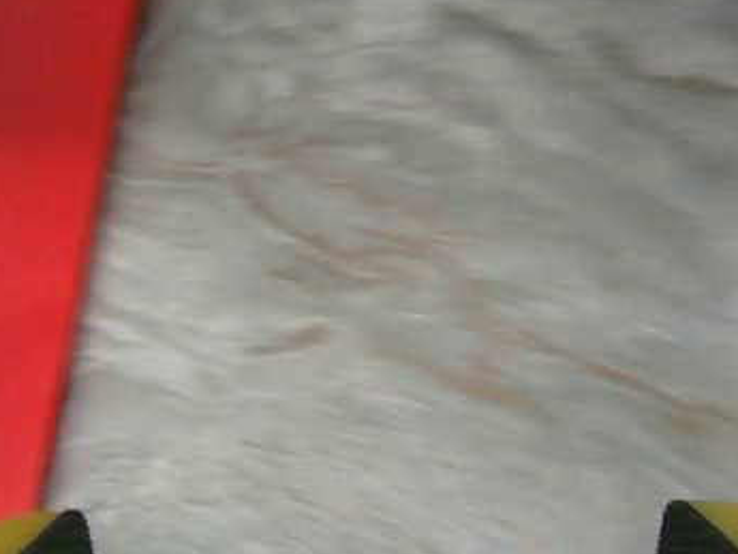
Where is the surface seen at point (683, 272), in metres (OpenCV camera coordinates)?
(0.075, -0.001, 0.199)

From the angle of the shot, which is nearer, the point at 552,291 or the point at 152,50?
the point at 552,291

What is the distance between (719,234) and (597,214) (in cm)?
2.8

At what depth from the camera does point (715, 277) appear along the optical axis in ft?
0.644

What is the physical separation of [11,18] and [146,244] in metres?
0.089

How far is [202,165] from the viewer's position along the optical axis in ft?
0.791

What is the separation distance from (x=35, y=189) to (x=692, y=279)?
0.625ft

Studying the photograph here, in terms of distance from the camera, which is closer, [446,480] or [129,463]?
[446,480]

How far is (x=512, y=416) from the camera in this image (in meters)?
0.211

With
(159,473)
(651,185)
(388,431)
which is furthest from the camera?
(159,473)

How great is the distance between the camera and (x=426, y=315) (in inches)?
8.61

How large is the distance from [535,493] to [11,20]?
0.212 m

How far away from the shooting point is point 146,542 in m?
0.244

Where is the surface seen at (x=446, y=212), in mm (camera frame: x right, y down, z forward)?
(20, -17, 218)

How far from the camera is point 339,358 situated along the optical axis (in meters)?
0.226

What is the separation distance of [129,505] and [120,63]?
131 millimetres

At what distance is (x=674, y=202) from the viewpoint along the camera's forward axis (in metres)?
0.200

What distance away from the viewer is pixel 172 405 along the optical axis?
0.795ft

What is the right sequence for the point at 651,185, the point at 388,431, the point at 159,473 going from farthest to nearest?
the point at 159,473 > the point at 388,431 > the point at 651,185

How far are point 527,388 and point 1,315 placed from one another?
15.9cm

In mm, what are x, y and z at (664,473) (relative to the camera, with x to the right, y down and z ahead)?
(70, 46, 199)

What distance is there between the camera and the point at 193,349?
0.789ft

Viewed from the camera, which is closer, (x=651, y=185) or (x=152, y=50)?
(x=651, y=185)
